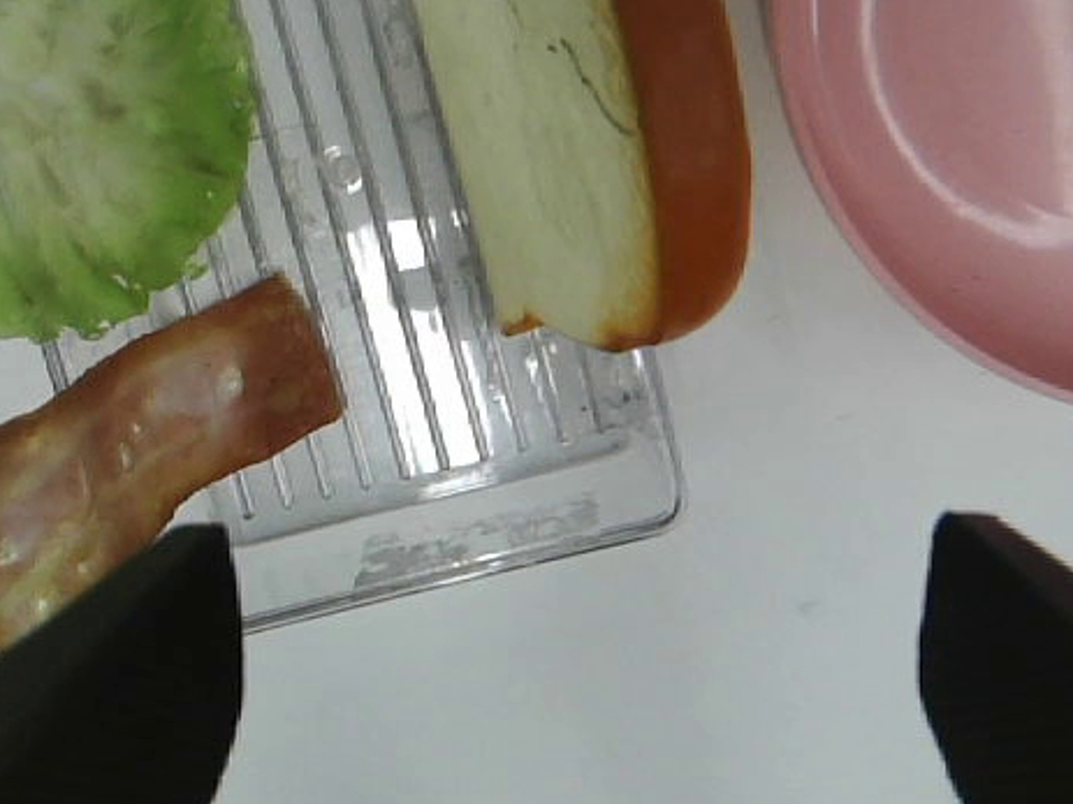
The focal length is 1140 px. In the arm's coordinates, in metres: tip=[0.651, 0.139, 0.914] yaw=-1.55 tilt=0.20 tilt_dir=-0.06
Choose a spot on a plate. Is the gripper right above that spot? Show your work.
Plate: at (1048, 1)
Where the gripper would land: (555, 343)
Gap right in the picture ≈ 0.128 m
Gap up in the picture ≈ 0.081 m
Picture right, in the arm's axes = (cos(yaw), sin(yaw)) = (cos(-1.55), sin(-1.55)) = (0.021, -1.000)
Picture up, in the arm's axes = (-sin(yaw), cos(yaw)) = (1.000, 0.021)
Move = gap right * picture right + gap up * picture up = 0.128 * (0.021, -1.000) + 0.081 * (1.000, 0.021) = (0.084, -0.126) m
New position = tip + move = (0.651, 0.139) + (0.084, -0.126) = (0.735, 0.013) m
Length of the move = sqrt(0.084^2 + (-0.126)^2) = 0.151 m
Lined up (within 0.02 m)? 0.151 >= 0.02, so no
